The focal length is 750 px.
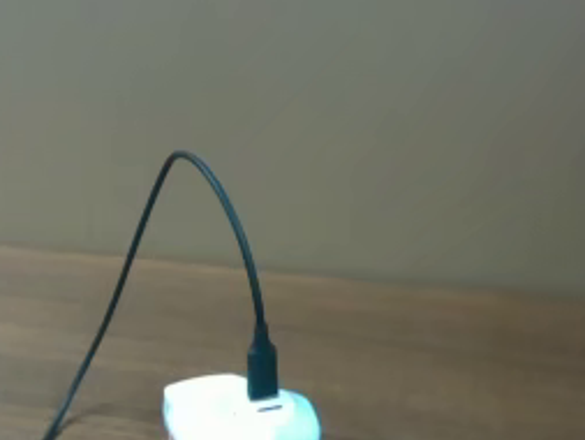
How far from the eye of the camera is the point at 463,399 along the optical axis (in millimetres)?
479

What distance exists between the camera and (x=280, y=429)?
34.0cm

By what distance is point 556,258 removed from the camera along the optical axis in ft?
2.09

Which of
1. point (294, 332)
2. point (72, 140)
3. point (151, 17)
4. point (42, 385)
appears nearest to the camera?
point (42, 385)

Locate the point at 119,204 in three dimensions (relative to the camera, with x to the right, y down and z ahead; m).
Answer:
(-0.152, -0.013, 0.648)

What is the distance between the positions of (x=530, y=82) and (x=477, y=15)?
2.56 inches

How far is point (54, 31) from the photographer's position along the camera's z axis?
0.60 m

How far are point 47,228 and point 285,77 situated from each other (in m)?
0.25

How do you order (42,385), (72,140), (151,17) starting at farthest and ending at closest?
(72,140) → (151,17) → (42,385)

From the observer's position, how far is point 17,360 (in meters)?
0.48

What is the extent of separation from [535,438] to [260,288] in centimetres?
24.7

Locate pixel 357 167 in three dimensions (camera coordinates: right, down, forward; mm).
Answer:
(50, -41, 622)

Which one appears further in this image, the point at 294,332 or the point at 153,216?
the point at 153,216

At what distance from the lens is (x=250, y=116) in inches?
24.14

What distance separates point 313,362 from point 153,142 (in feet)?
0.78

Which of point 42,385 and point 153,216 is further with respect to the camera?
point 153,216

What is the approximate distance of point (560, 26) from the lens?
0.57 m

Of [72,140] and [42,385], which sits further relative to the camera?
[72,140]

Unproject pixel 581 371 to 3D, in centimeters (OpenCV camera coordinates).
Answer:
(19.5, 10.4, 52.3)

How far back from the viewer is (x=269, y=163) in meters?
0.62

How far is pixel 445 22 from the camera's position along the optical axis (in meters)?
0.58

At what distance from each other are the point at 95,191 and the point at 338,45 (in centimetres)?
23.8

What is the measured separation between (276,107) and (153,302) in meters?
0.18
